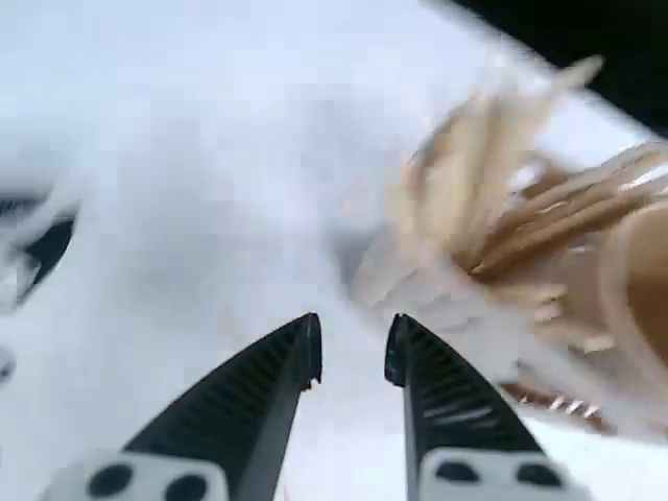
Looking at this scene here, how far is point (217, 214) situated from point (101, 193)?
77mm

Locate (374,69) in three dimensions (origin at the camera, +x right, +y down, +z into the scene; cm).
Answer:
(2.5, -14.9, 38.7)

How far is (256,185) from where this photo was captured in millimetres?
336

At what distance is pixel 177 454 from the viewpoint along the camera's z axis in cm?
8.2

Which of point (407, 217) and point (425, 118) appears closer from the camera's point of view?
point (407, 217)

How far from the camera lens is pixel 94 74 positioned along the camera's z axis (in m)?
0.350

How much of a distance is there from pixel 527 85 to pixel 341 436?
1.053ft

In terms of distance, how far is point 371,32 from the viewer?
0.401 metres

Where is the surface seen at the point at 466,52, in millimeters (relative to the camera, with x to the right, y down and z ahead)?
(105, -170, 406)

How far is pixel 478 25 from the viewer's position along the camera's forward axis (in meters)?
0.419

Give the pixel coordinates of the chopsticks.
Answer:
(501,198)

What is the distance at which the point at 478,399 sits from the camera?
0.322 ft

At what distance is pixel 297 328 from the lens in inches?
5.08

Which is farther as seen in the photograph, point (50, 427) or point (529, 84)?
point (529, 84)

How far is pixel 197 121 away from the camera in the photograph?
0.348m

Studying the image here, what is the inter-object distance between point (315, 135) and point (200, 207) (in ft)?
0.334

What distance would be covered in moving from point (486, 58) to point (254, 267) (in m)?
0.270

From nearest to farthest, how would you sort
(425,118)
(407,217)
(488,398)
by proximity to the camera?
(488,398)
(407,217)
(425,118)

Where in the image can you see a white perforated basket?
(471,302)
